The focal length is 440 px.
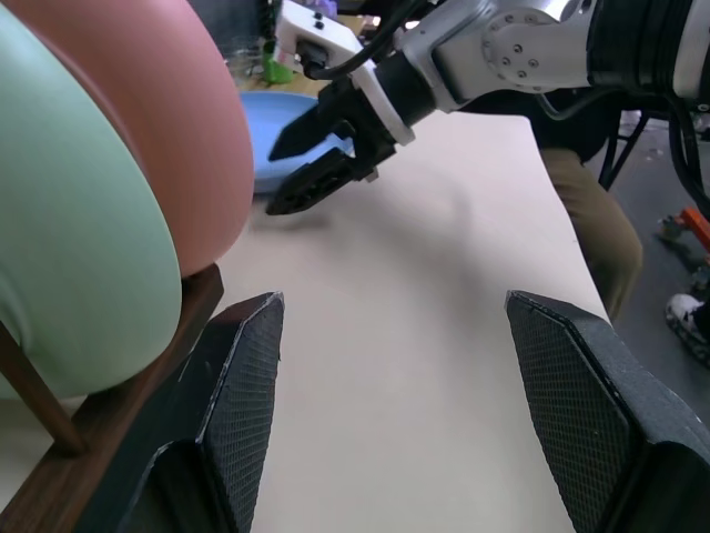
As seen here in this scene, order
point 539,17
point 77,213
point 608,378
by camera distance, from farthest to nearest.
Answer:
point 539,17 > point 77,213 > point 608,378

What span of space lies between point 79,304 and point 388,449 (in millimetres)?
142

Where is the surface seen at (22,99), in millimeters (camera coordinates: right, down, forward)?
(-77, -39, 100)

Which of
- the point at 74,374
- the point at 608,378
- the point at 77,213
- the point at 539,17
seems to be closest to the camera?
the point at 608,378

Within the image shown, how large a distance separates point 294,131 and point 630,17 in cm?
21.0

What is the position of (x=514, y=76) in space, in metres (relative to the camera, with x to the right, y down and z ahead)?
(0.095, -0.117, 0.263)

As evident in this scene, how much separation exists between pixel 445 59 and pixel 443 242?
125 millimetres

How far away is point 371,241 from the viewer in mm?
325

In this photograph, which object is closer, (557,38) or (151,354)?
(151,354)

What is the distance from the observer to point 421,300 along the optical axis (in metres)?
0.28

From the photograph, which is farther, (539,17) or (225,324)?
(539,17)

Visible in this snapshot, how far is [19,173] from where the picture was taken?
0.10m

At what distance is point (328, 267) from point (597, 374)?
0.24 meters

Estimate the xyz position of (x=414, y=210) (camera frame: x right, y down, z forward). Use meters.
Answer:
(0.048, -0.048, 0.361)

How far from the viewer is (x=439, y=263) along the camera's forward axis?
1.016 ft

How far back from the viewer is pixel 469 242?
13.02 inches

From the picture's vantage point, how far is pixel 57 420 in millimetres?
164

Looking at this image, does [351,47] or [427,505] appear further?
[351,47]

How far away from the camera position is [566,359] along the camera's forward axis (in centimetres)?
7.4

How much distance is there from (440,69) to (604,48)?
0.09m

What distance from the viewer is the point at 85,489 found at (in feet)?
0.56

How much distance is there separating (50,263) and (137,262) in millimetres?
21

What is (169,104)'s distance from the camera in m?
0.15
